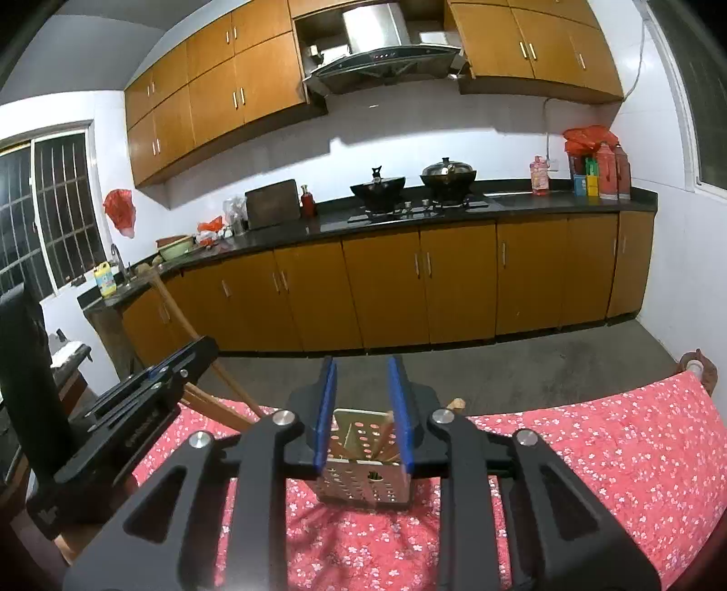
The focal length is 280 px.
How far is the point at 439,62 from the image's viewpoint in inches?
42.98

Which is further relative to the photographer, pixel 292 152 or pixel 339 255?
pixel 292 152

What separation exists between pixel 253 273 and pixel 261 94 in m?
1.07

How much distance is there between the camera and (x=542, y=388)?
108.1cm

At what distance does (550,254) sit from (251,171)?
2.02 meters

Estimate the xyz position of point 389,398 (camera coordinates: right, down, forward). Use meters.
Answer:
(0.130, 0.495, 1.296)

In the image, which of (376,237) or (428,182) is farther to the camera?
(428,182)

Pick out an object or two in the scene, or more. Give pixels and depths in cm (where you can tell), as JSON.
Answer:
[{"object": "perforated metal utensil holder", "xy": [363, 482], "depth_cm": 25.0}, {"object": "red floral tablecloth", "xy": [590, 454]}]

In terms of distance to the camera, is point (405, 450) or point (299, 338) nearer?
point (405, 450)

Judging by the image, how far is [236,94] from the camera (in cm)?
123.2

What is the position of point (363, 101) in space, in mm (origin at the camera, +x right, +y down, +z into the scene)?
(8, -1273, 1498)

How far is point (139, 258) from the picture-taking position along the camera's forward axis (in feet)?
5.65

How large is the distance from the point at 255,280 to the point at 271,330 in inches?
13.37

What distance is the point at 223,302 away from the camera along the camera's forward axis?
1.63 metres

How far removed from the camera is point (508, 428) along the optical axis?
357mm

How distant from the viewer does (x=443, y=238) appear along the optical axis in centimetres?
125.9

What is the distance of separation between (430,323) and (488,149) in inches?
46.57

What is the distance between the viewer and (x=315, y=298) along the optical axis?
1.51m
